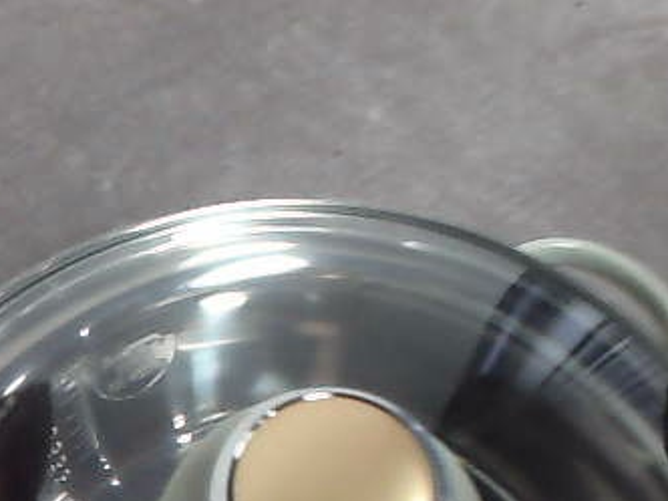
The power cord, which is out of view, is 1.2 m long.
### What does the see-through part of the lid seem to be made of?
It seems to be made of clear glass.

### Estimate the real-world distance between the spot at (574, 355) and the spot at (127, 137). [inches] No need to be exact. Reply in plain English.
Close to 12 inches.

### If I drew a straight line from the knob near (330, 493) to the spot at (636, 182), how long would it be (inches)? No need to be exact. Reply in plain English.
Estimated: 15 inches.

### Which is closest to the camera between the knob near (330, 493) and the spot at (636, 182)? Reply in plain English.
Pretty sure it's the knob near (330, 493).

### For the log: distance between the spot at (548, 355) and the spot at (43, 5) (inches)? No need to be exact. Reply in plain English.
Approximately 16 inches.

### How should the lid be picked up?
Grip the knob and lift straight up.

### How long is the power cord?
1.2 m

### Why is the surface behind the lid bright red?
It isn't red; it's grey.

